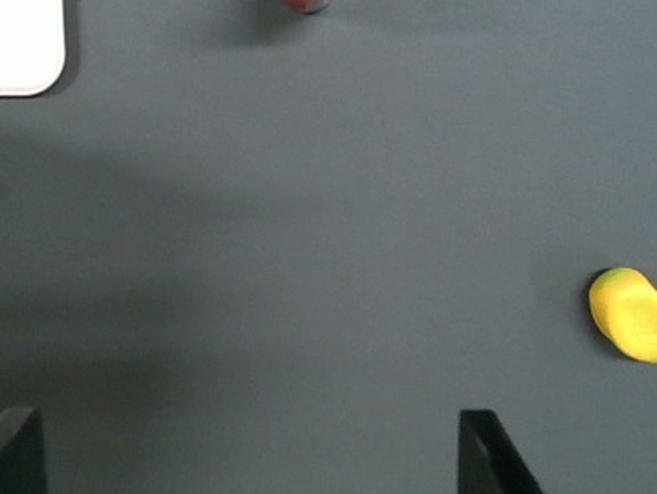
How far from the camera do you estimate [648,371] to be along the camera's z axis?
633 millimetres

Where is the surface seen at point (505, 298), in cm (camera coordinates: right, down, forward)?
(14.8, 4.2, 61.1)

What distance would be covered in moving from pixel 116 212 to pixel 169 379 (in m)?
0.15

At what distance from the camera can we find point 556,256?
1.984ft

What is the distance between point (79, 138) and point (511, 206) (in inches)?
14.20

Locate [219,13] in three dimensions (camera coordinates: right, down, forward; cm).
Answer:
(-8.8, -18.7, 54.8)

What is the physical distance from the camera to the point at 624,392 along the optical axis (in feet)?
2.09

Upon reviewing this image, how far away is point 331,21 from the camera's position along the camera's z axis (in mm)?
551

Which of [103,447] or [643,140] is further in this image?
[103,447]

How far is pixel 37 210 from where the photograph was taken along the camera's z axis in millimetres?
583

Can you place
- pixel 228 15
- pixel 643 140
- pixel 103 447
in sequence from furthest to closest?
pixel 103 447 > pixel 643 140 > pixel 228 15

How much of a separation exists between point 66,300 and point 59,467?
15.5cm

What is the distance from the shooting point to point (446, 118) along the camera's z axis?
0.57 metres

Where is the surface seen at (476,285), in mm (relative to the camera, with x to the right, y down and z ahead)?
(123, 31, 608)

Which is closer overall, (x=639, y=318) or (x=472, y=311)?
(x=639, y=318)

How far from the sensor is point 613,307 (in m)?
0.56

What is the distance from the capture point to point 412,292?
607 mm

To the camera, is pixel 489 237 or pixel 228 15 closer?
pixel 228 15

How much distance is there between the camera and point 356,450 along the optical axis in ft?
2.10

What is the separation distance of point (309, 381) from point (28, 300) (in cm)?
25.2

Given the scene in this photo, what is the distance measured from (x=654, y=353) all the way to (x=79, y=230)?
0.47 metres

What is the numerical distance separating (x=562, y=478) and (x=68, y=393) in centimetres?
44.0

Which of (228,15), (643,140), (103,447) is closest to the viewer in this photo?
(228,15)
